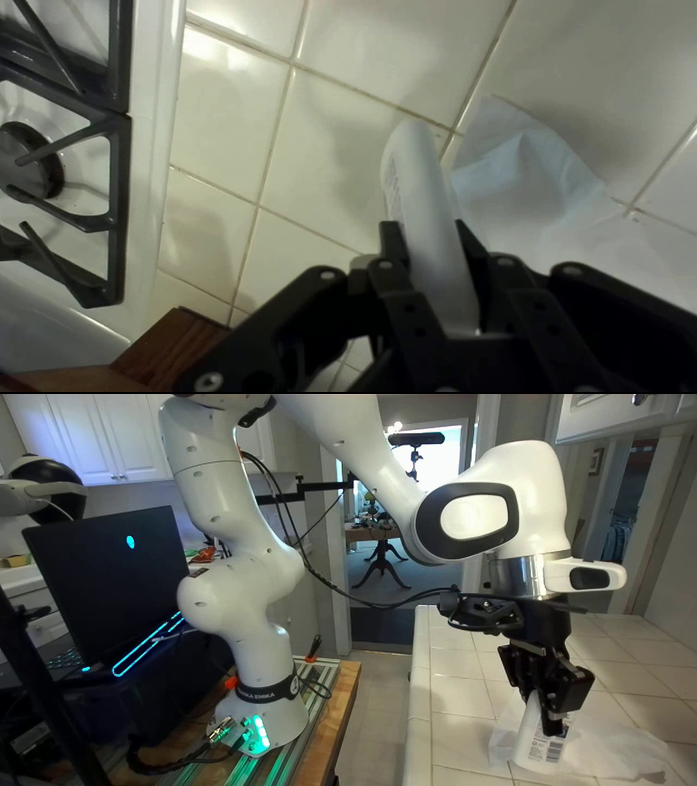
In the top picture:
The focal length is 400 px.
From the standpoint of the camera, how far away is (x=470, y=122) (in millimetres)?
237

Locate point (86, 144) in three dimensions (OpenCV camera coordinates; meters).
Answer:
(-0.245, -0.050, 0.369)

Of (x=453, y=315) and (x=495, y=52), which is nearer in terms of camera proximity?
(x=453, y=315)

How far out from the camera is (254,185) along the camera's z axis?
12.11 inches

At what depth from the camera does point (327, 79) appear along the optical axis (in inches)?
10.03

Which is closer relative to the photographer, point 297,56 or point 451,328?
point 451,328

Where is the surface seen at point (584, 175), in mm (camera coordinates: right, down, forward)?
(132, -13, 227)

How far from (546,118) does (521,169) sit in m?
0.031

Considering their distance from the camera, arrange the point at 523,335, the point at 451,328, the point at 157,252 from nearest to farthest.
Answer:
1. the point at 523,335
2. the point at 451,328
3. the point at 157,252

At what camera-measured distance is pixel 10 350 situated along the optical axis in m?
0.483

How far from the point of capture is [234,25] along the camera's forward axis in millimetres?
261

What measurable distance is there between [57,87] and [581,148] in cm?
39.3

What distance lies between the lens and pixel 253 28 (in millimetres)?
257

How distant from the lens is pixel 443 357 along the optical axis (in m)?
0.078

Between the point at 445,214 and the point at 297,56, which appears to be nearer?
the point at 445,214

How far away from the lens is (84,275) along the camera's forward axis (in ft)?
1.454

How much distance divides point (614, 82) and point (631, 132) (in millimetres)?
29

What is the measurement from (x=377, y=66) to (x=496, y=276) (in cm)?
16.3

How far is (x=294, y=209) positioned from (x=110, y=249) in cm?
22.3

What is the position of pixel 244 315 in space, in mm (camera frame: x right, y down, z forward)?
(-100, 108, 371)

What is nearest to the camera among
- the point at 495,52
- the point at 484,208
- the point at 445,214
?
the point at 445,214

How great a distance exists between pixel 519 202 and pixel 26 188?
452 mm

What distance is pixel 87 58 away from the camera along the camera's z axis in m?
0.326
